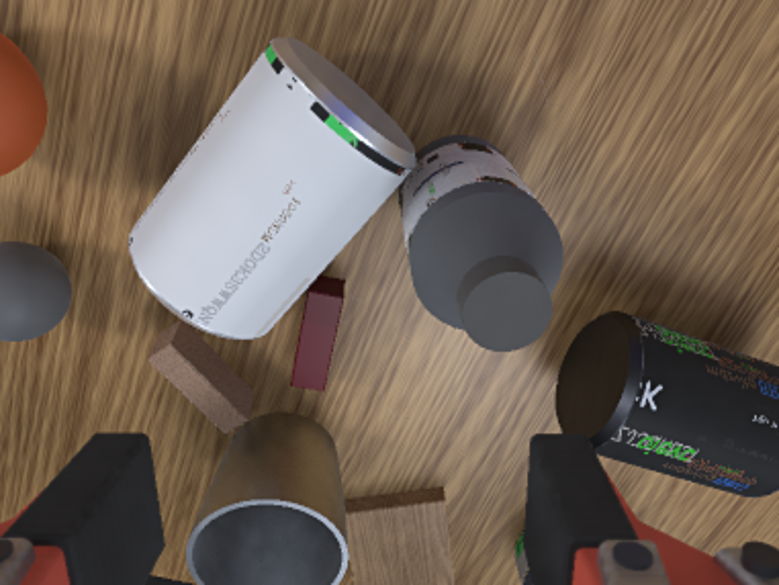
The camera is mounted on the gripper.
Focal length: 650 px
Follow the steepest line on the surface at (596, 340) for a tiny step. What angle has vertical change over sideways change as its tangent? approximately 90°
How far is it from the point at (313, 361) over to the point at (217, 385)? approximately 2.0 in
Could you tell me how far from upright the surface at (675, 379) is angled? approximately 46°
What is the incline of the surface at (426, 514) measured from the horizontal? approximately 1°
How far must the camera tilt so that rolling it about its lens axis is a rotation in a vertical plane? approximately 63°
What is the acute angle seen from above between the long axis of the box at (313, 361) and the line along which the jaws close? approximately 76°
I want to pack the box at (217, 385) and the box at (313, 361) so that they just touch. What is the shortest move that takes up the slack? approximately 1.1 in
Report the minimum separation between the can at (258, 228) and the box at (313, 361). approximately 0.4 in
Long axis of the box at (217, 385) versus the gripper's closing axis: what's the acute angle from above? approximately 57°
